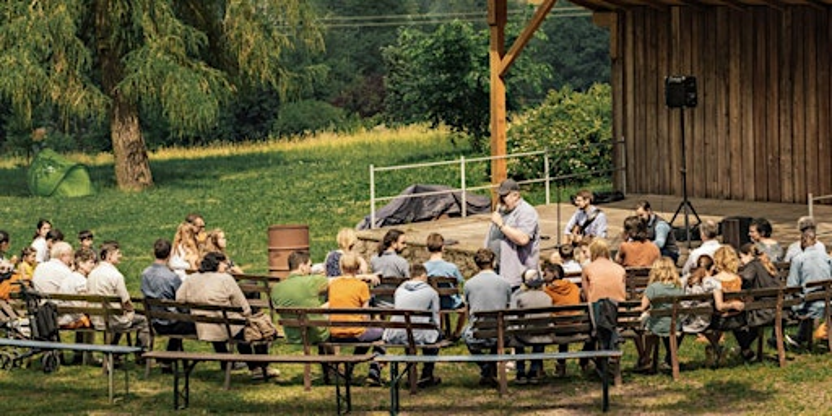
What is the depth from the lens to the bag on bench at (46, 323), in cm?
1667.2
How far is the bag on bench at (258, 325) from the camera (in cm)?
1574.6
